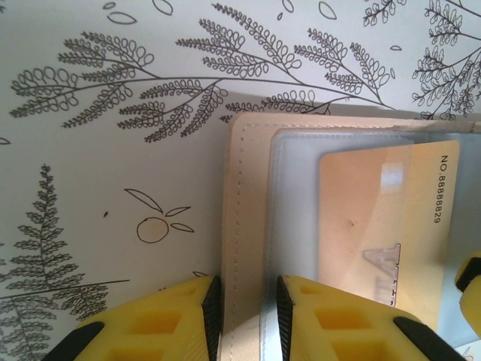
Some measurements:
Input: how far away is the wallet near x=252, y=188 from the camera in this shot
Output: 83 millimetres
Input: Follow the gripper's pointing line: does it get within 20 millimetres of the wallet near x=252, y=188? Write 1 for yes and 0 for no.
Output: 0
